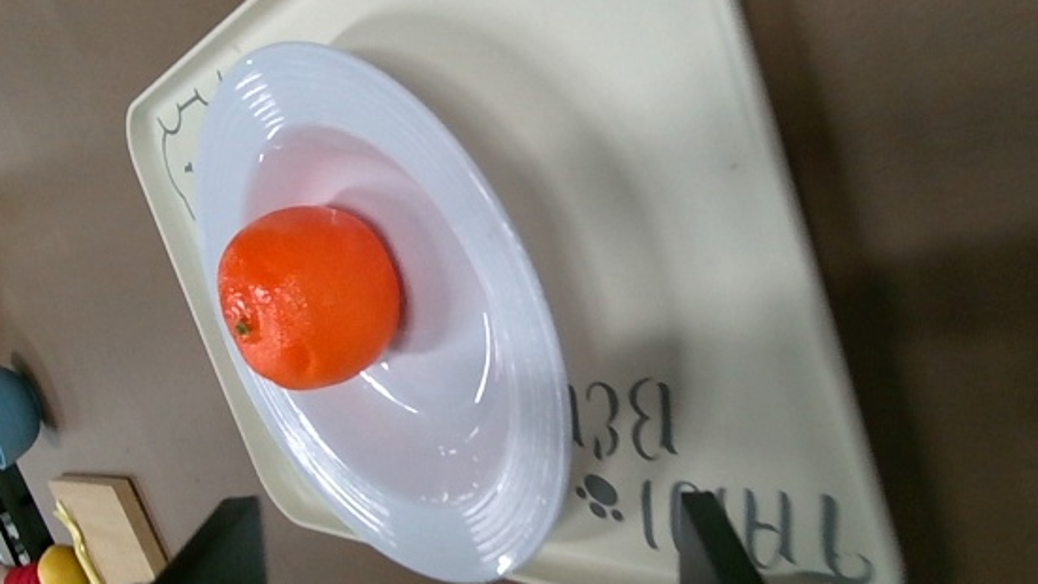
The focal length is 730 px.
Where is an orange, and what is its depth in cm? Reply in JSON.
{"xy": [309, 296], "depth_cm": 27.1}
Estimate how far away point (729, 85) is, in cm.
19.1
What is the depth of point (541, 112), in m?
0.235
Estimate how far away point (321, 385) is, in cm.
29.2
